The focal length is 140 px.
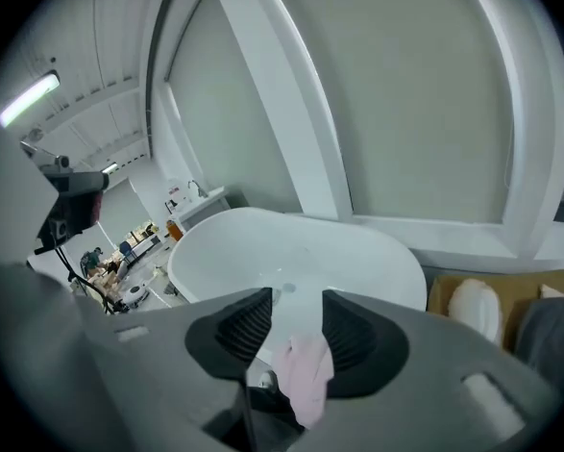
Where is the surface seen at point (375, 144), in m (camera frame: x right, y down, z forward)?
(0.410, -0.361, 0.517)

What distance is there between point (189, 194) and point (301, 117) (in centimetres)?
267.6

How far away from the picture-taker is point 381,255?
0.490 m

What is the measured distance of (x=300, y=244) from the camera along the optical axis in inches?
35.29

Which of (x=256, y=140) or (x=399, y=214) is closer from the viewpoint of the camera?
(x=399, y=214)

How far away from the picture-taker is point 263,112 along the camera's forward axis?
75.8 centimetres

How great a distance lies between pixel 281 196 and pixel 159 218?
5.657 meters

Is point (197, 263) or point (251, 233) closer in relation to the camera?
point (197, 263)

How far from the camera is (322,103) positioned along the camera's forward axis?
1.699 ft

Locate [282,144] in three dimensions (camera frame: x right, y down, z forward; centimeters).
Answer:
(0.0, -38.0, 62.7)

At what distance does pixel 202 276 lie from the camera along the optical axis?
0.879m

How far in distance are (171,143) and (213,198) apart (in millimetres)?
1457

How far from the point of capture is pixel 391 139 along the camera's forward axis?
1.508 ft

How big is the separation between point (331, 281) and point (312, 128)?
2.686 ft

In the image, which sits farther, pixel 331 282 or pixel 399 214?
pixel 331 282

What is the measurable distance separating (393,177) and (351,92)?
42.7 centimetres

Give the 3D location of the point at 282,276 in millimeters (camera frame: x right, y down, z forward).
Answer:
(-3, 372, 1047)

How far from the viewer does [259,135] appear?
888mm

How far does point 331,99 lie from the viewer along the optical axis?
508mm

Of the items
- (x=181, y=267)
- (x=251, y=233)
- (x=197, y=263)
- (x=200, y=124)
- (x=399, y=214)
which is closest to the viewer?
(x=399, y=214)

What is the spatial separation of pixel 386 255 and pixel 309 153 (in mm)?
516

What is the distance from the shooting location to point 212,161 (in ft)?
4.887

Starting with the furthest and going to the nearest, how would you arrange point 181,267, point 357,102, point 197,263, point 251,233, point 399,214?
point 251,233 > point 197,263 > point 181,267 > point 399,214 > point 357,102
